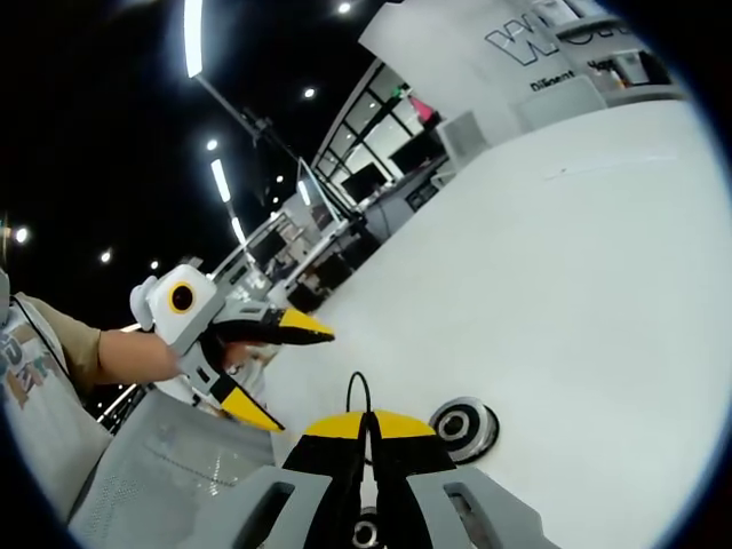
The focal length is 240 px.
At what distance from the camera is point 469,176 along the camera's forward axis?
0.669 m

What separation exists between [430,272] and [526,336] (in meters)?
0.205

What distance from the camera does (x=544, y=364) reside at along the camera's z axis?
0.123 metres

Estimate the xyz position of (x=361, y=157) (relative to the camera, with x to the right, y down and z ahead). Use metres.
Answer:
(-0.121, -2.318, 3.753)

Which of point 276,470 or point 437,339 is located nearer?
point 276,470

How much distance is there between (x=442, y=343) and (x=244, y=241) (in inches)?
198.23

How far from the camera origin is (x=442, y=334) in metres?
0.225

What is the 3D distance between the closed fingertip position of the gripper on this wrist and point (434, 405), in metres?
0.065

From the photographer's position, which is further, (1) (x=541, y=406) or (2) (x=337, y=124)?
(2) (x=337, y=124)

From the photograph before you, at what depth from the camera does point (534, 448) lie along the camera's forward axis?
87 mm

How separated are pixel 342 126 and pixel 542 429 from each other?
4459 mm

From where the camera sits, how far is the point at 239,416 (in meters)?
0.135

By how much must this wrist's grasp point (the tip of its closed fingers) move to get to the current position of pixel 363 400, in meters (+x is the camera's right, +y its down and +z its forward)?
(-0.010, 0.048, 0.097)

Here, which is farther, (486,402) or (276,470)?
(486,402)

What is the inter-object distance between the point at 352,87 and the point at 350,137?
1078 millimetres

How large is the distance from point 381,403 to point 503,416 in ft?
0.374

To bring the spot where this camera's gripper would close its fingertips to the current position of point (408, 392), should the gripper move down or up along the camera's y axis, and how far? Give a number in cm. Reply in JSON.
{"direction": "down", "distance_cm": 2.6}

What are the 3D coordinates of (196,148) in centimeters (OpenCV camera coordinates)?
(-182.5, -150.6, 173.0)

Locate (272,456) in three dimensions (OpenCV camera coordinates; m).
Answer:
(-0.128, 0.221, 0.247)

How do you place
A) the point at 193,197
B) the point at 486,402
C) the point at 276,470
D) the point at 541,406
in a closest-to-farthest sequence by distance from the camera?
the point at 276,470 < the point at 541,406 < the point at 486,402 < the point at 193,197

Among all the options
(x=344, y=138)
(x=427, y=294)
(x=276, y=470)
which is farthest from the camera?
(x=344, y=138)

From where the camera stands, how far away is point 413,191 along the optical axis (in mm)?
1948

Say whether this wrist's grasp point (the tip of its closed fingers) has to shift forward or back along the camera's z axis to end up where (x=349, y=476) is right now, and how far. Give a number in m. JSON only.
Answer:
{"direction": "back", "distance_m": 0.073}

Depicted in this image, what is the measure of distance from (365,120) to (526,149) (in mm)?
3488

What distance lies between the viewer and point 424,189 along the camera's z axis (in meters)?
1.947

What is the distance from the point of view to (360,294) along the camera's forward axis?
0.477 metres

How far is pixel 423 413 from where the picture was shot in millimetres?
165
